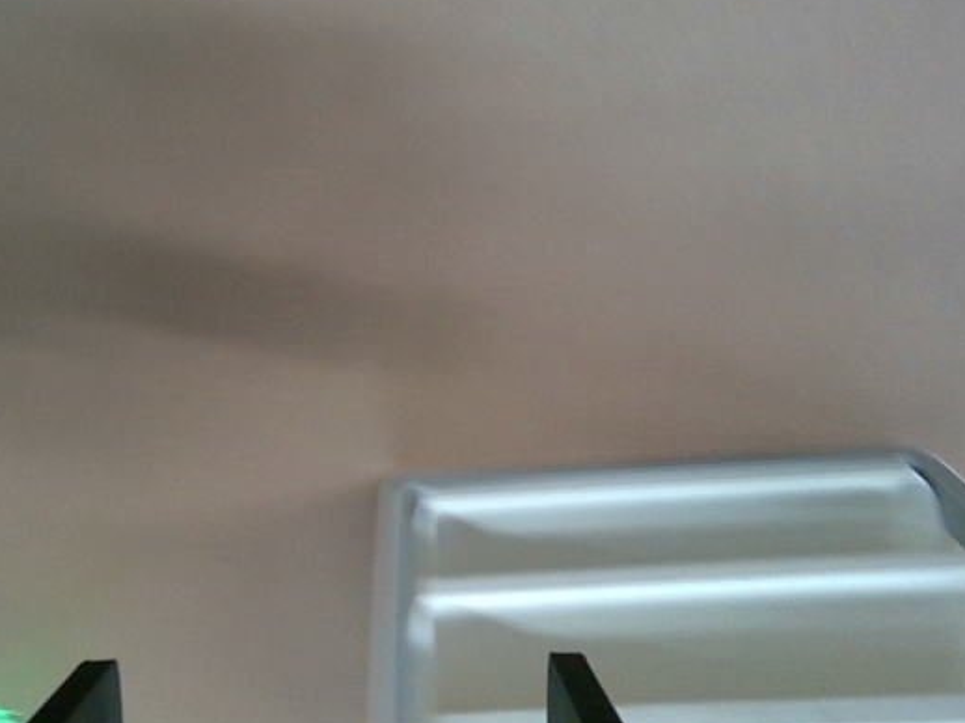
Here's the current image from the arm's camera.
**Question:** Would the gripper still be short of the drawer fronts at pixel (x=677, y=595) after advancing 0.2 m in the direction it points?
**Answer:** no

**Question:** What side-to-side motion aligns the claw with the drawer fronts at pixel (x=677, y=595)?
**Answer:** right 136 mm

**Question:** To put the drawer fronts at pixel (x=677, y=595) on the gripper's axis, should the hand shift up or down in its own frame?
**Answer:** down

